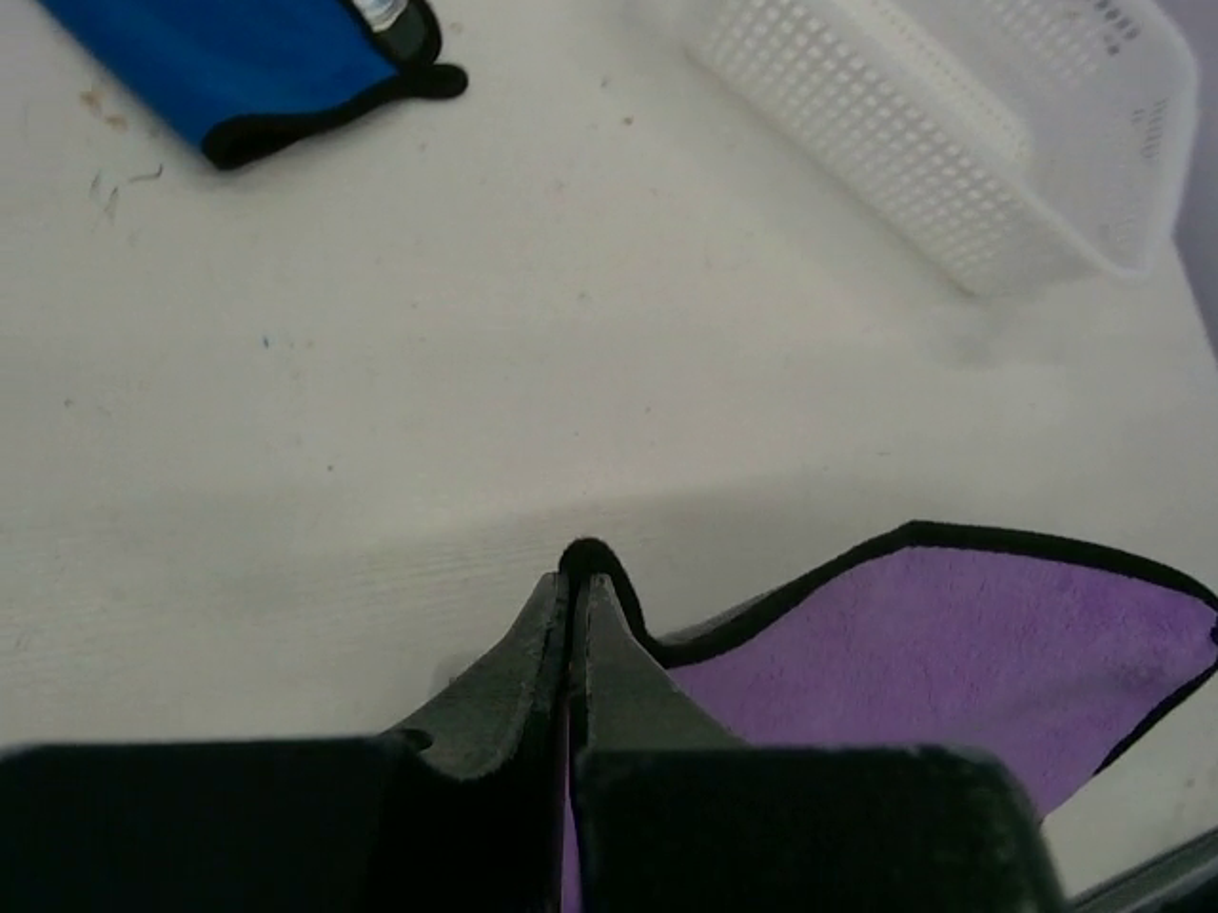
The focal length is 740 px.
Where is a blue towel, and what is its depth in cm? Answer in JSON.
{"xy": [248, 77], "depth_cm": 34.1}
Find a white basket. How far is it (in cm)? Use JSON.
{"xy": [1017, 132], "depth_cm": 58.9}
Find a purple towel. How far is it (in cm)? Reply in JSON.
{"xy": [1038, 651], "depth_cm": 27.6}
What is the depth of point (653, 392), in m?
0.40
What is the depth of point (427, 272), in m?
0.37
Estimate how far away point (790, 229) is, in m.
0.47
